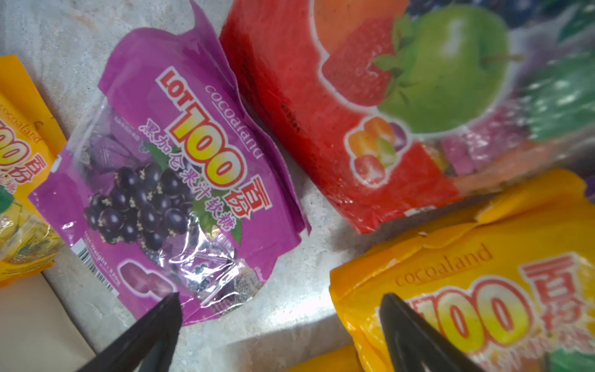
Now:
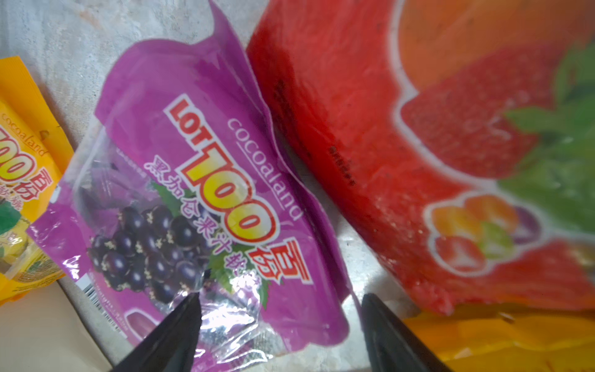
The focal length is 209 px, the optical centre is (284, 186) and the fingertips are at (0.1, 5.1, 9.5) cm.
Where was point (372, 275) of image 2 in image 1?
[333, 228]
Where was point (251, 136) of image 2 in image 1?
[223, 98]
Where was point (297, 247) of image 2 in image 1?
[260, 182]
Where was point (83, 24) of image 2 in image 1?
[80, 26]
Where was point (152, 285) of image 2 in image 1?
[144, 236]
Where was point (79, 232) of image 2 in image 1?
[77, 198]
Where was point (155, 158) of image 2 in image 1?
[147, 121]
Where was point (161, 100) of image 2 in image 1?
[154, 72]
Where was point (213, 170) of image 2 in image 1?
[195, 126]
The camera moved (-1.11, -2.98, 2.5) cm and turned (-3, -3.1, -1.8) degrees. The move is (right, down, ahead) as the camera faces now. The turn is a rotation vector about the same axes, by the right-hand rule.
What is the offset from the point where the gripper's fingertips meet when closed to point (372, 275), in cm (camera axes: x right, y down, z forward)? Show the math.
In image 1: (333, 228)
Lens distortion: small
With the camera's turn undone = (333, 228) rotated by (3, 3.1, 1.8) degrees = (343, 219)
Shift in y = 219 − 275 = -56 px
Pixels from centre = 219 − 186 = 33 px
Depth = (focal length × move down − pixels from centre × move ahead) ÷ shift = (209 × (-2.98) − 33 × 2.5) ÷ (-56) = (-622.82 − 82.5) ÷ (-56) = -705.32 ÷ (-56) = 12.6 cm
Right of the camera ≈ 5.4 cm
Down from the camera ≈ 5.0 cm
Offset = (right, down, depth) − fingertips = (5.4, 5.0, 12.6) − (0.1, 5.1, 9.5) = (5.3, -0.1, 3.1) cm
Between the fingers? no
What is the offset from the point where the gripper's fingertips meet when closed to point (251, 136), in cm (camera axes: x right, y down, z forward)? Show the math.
In image 1: (223, 98)
Lens distortion: small, but non-square pixels can throw off triangulation
Estimated depth ≈ 7.8 cm
Right of the camera ≈ -1.2 cm
Down from the camera ≈ -1.7 cm
Offset = (right, down, depth) − fingertips = (-1.2, -1.7, 7.8) − (0.1, 5.1, 9.5) = (-1.3, -6.8, -1.7) cm
Between the fingers? no
